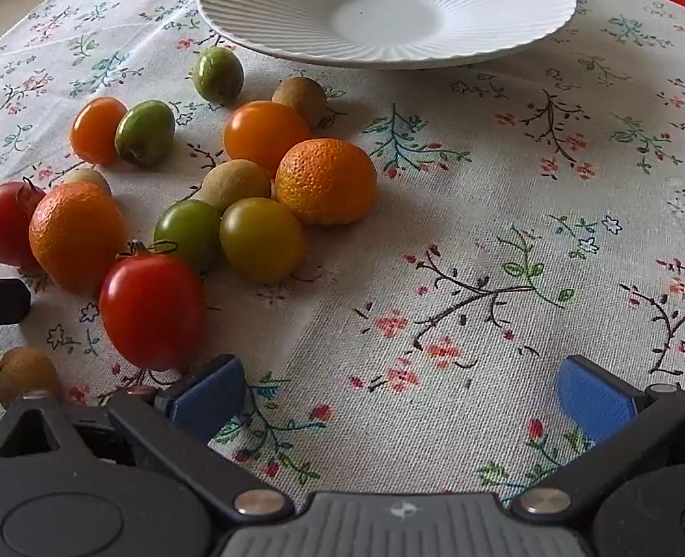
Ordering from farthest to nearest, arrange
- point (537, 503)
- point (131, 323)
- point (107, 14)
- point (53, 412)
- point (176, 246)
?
point (107, 14) → point (176, 246) → point (131, 323) → point (53, 412) → point (537, 503)

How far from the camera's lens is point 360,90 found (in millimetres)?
222

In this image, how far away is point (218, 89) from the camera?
218mm

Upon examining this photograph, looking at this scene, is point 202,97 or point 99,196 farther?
point 202,97

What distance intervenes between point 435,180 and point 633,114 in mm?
125

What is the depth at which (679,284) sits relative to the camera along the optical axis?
6.07 inches

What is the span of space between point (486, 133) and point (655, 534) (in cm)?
18.8

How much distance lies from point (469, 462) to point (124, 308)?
0.370 ft

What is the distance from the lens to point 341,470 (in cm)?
13.5

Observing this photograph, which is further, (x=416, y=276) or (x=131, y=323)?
(x=416, y=276)

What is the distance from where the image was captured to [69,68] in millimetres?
270

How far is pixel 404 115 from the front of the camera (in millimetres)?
209

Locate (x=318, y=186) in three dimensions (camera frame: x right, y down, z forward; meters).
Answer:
(-0.008, -0.031, 0.164)

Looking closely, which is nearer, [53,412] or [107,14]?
[53,412]

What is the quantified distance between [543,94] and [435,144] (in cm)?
7.2

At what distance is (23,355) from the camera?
0.476ft

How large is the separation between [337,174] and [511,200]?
0.234ft

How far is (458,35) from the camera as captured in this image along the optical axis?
0.229m

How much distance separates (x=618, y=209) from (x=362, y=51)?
13.5 centimetres

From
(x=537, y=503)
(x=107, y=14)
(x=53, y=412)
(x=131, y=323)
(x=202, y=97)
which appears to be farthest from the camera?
(x=107, y=14)

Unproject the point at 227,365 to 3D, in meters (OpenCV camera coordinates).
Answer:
(-0.030, 0.023, 0.123)

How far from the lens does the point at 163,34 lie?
27.1 centimetres

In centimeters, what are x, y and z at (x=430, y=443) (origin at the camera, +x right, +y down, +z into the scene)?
(2.5, 4.9, 13.6)
